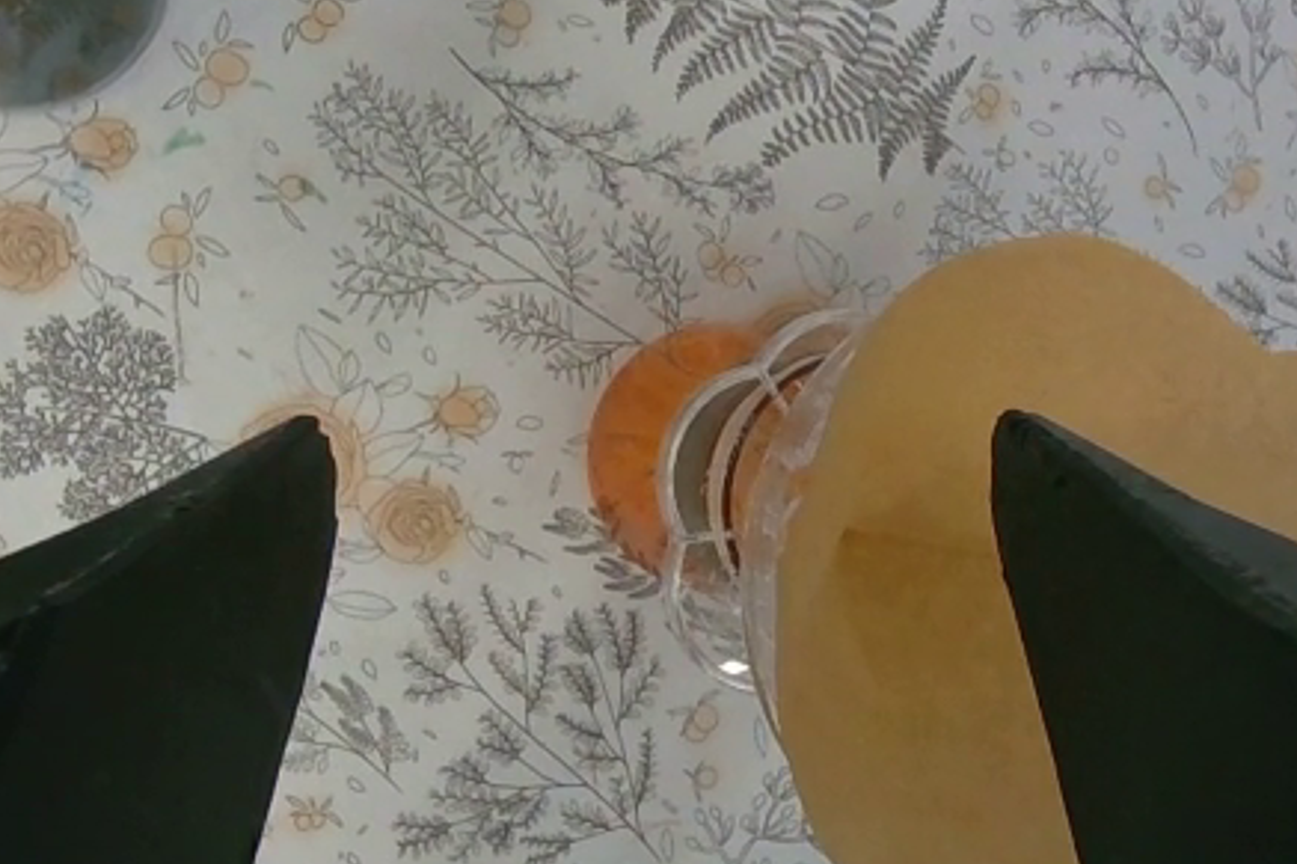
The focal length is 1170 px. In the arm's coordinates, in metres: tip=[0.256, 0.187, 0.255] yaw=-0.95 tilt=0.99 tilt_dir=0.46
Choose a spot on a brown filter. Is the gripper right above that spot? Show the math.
Brown filter: at (906, 693)
Where the gripper would land: (499, 430)
Offset right in the picture ≈ 0.045 m
Offset up in the picture ≈ -0.039 m
Picture right, in the arm's axes = (cos(yaw), sin(yaw)) = (cos(-0.95), sin(-0.95)) = (0.582, -0.813)
Picture up, in the arm's axes = (-sin(yaw), cos(yaw)) = (0.813, 0.582)
Move = offset right × picture right + offset up × picture up = 0.045 × (0.582, -0.813) + (-0.039) × (0.813, 0.582) = (-0.006, -0.059) m
Target = tip + move = (0.256, 0.187) + (-0.006, -0.059) = (0.250, 0.128) m
Length of the move = √((-0.006)² + (-0.059)²) = 0.059 m
Lined up (within 0.02 m)? 0.059 ≥ 0.02, so no
